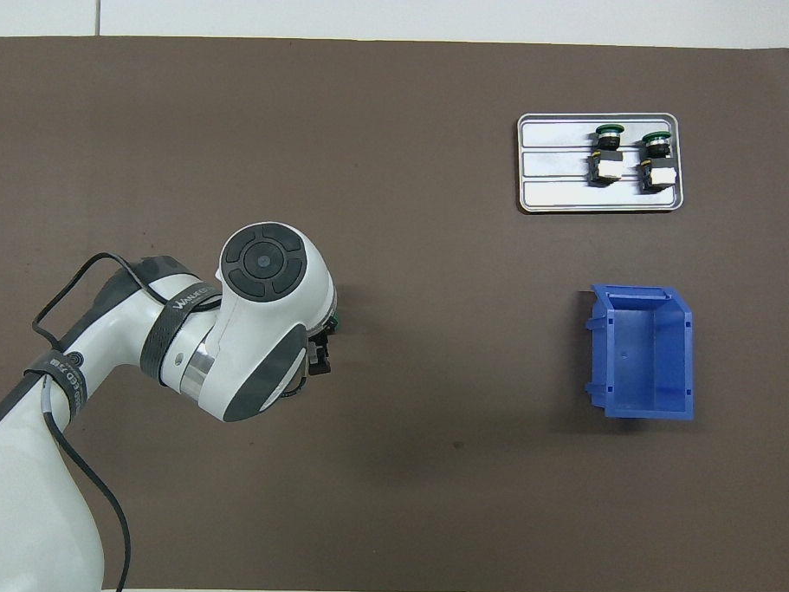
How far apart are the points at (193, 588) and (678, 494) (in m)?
0.690
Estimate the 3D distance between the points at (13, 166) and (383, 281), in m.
0.569
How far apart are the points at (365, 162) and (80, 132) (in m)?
0.422
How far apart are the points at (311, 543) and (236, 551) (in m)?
0.104
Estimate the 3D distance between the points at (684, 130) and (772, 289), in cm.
26.3
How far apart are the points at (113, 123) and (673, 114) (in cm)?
82.8
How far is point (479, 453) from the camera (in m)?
0.838
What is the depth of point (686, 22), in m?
0.893
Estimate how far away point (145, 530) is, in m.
0.819
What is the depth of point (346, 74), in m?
0.883
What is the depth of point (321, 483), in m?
0.835
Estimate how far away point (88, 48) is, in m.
0.880
